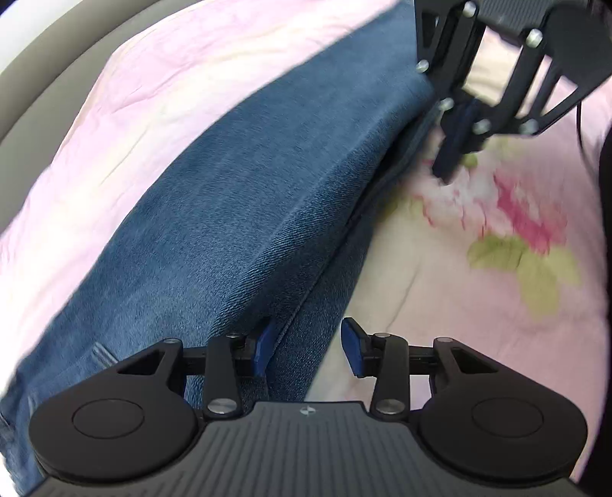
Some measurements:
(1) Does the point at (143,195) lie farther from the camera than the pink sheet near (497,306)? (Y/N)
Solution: Y
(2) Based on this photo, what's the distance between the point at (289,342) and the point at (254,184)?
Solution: 13.9 cm
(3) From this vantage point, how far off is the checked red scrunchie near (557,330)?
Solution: I can't find the checked red scrunchie in this picture.
